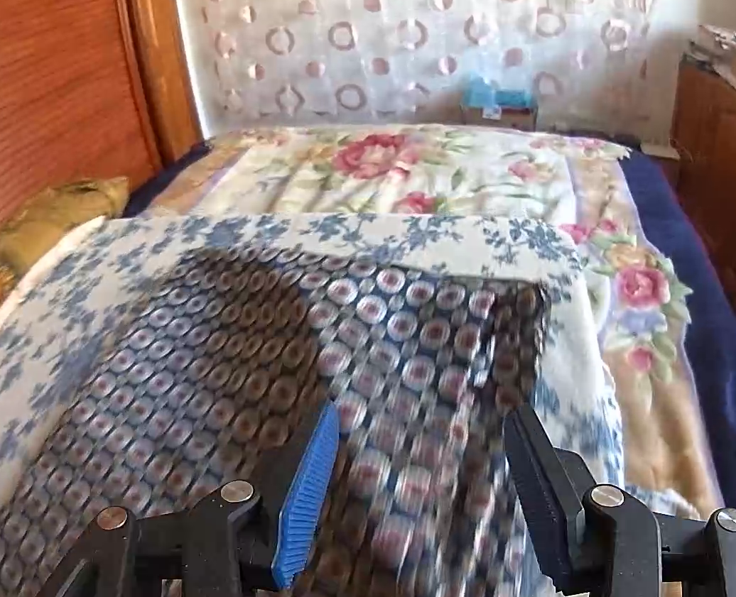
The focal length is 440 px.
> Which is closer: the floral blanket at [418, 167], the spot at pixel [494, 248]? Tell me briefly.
Should be the spot at pixel [494, 248].
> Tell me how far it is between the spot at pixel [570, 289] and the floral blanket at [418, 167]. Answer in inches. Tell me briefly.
Estimated: 34.6 inches.
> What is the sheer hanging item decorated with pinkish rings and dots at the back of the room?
A curtain.
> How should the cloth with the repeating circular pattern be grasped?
Pinch it gently at an edge or a raised fold.
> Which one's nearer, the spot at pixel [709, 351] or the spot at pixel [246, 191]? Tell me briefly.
Looks like the spot at pixel [709, 351].
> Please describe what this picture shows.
Two gripper fingers are positioned over a patterned cloth spread on a bed with floral covers, with a curtain and wooden furniture in the background.
